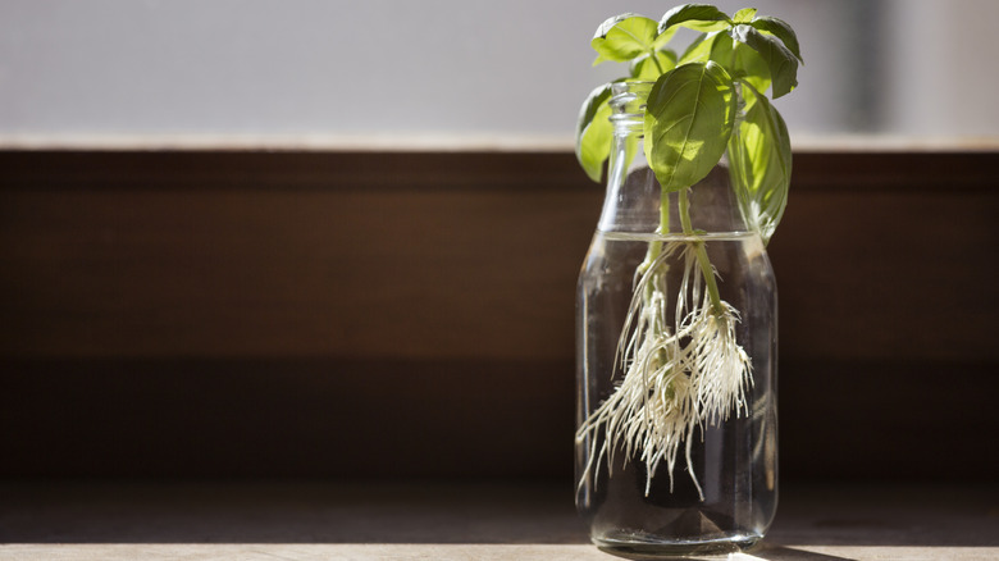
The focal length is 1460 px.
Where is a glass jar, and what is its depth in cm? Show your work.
Position in the image: (673, 363)
Edge pixels: (646, 82), (684, 551)
Size in the image = √((684 - 646)² + (551 - 82)²) = 471 px
Actual size ≈ 17.0 cm
Depth = focal length · actual size / size in the image = 1460 · 17.0 / 471 = 52.7 cm
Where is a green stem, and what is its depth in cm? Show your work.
Position in the image: (701, 256)
Edge pixels: (680, 190), (721, 315)
Size in the image = √((721 - 680)² + (315 - 190)²) = 132 px
Actual size ≈ 4.7 cm
Depth = focal length · actual size / size in the image = 1460 · 4.7 / 132 = 52.0 cm
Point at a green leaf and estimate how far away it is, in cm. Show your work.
Position in the image: (761, 164)
Edge pixels: (757, 91), (765, 242)
Size in the image = √((765 - 757)² + (242 - 91)²) = 151 px
Actual size ≈ 5.5 cm
Depth = focal length · actual size / size in the image = 1460 · 5.5 / 151 = 53.2 cm
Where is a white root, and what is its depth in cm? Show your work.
Position in the image: (669, 372)
Edge pixels: (646, 495), (694, 243)
Size in the image = √((694 - 646)² + (495 - 243)²) = 257 px
Actual size ≈ 9.1 cm
Depth = focal length · actual size / size in the image = 1460 · 9.1 / 257 = 51.7 cm
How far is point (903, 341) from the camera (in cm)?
67.2
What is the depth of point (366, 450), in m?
0.68
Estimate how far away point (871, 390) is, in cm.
67.7
